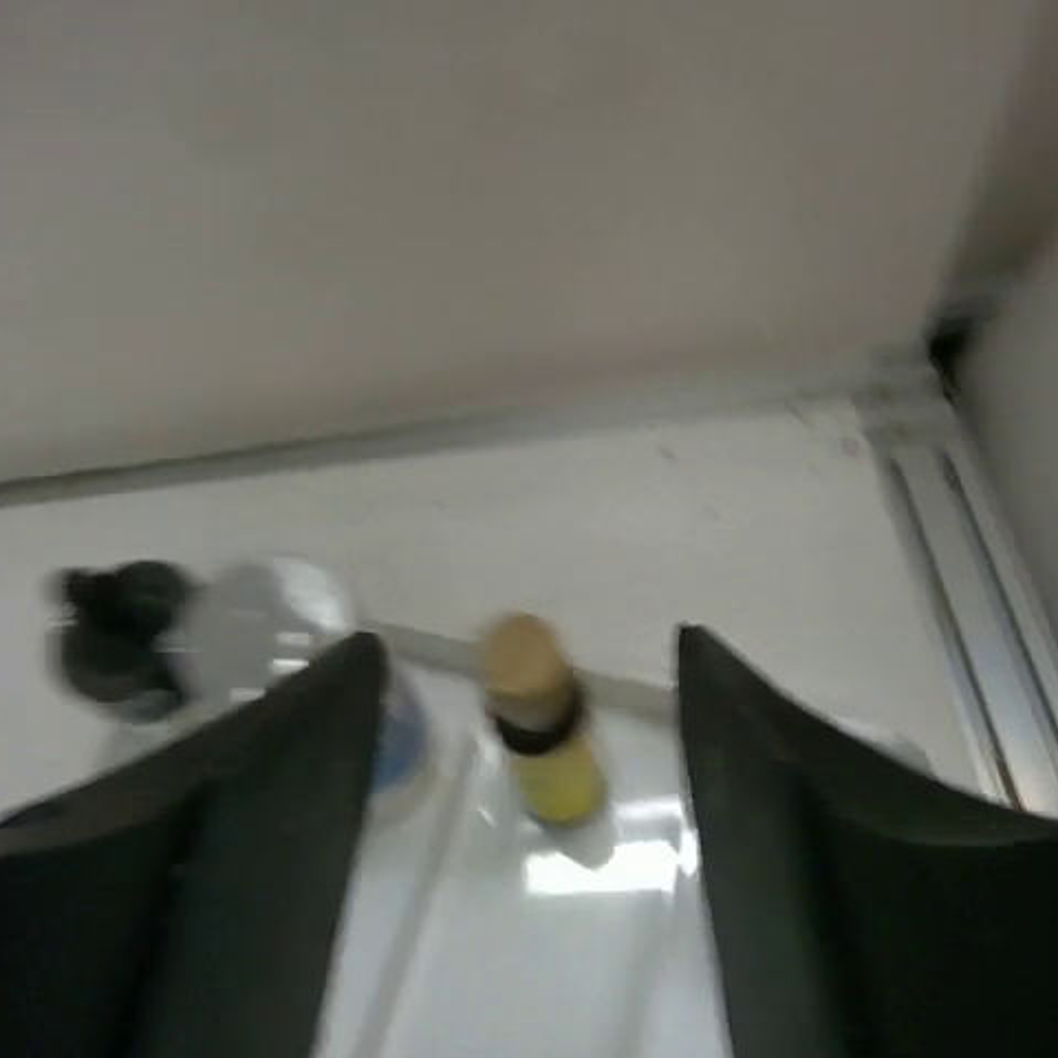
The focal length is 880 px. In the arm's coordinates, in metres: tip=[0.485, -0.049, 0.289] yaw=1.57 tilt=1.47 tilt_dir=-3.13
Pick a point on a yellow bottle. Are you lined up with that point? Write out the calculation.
Yellow bottle: pixel (538, 719)
Where the gripper would land if lowered vertically: (611, 929)
Gap right in the picture ~ -0.014 m
Gap up in the picture ~ 0.039 m
Picture right, in the arm's axes = (cos(yaw), sin(yaw)) = (cos(1.57), sin(1.57)) = (0.001, 1.000)
Picture up, in the arm's axes = (-sin(yaw), cos(yaw)) = (-1.000, 0.001)
Move = gap right * picture right + gap up * picture up = -0.014 * (0.001, 1.000) + 0.039 * (-1.000, 0.001) = (-0.039, -0.014) m
Target = tip + move = (0.485, -0.049) + (-0.039, -0.014) = (0.446, -0.063) m
Length of the move = sqrt((-0.039)**2 + (-0.014)**2) = 0.041 m
Lined up (within 0.02 m)? 0.041 >= 0.02, so no
